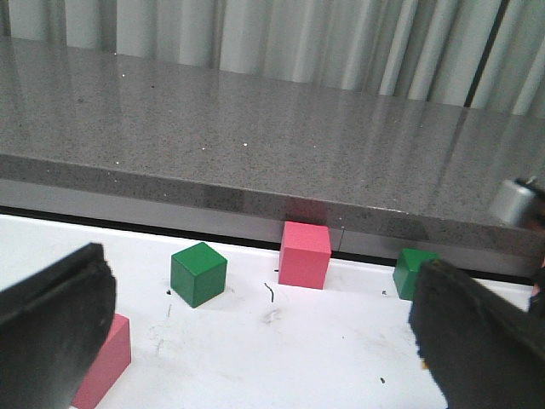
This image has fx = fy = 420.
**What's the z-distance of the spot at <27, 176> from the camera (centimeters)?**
57.4 centimeters

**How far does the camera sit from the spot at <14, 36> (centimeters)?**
112.4 centimeters

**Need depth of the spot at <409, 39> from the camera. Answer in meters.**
1.091 meters

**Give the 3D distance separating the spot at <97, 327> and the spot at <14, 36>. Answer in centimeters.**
129.6 centimeters

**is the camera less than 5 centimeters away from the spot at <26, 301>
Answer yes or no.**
no

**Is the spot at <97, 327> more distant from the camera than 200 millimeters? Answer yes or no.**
no

